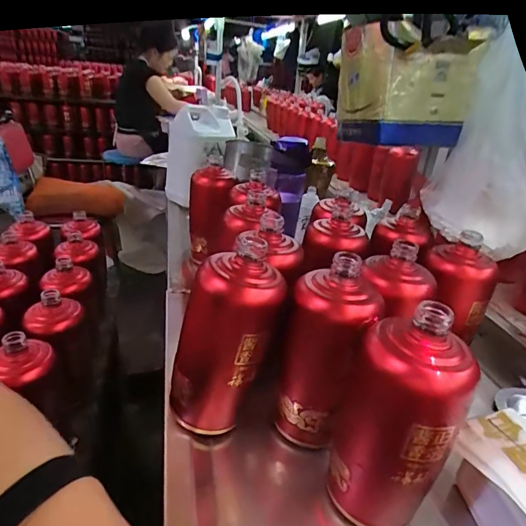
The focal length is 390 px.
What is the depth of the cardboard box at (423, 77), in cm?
52.1
